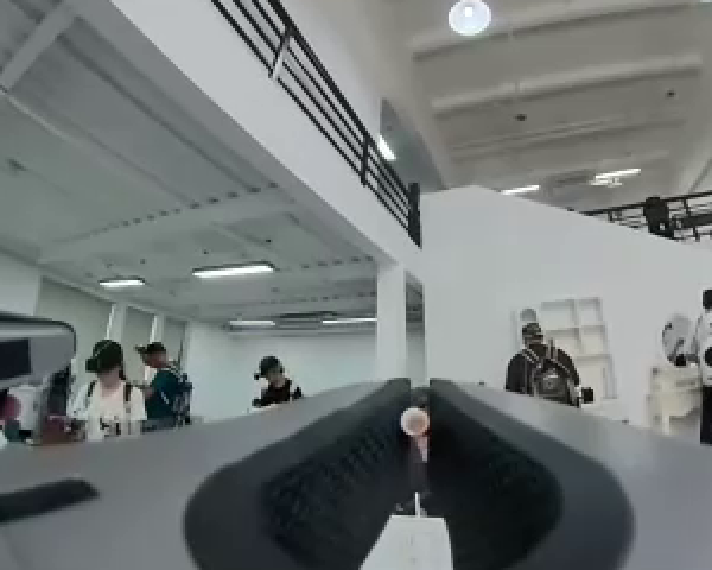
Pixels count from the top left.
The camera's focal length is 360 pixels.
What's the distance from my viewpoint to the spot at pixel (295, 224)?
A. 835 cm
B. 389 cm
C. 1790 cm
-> B. 389 cm
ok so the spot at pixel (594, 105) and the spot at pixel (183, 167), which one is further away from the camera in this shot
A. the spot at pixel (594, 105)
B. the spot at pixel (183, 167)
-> A. the spot at pixel (594, 105)
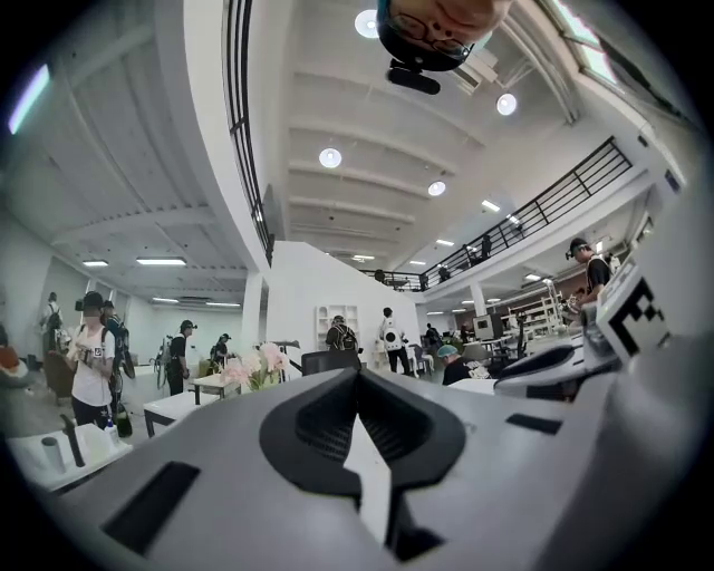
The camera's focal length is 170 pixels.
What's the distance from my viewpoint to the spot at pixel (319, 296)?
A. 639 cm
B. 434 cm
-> B. 434 cm
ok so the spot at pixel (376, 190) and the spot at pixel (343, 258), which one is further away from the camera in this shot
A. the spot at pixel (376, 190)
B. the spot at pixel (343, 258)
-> B. the spot at pixel (343, 258)
